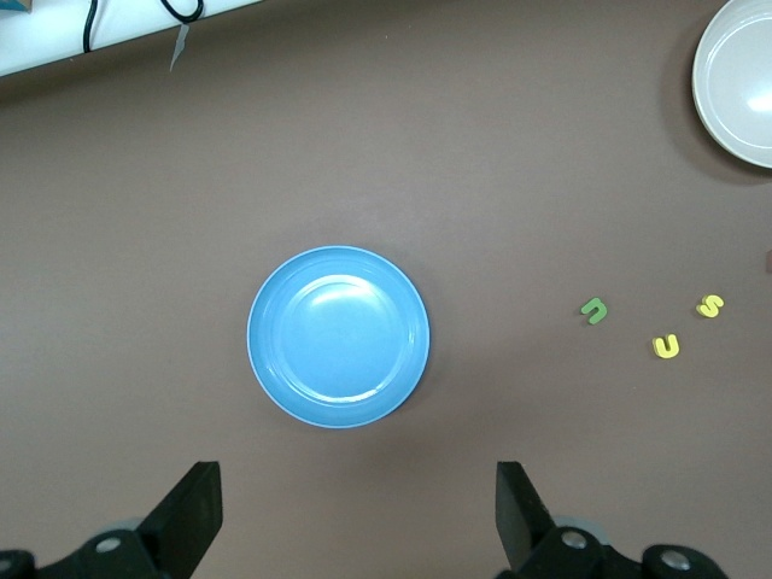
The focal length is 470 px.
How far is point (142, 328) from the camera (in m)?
0.537
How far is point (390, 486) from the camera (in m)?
0.529
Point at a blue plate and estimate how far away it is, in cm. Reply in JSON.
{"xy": [339, 322], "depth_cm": 52.1}
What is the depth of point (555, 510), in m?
0.522
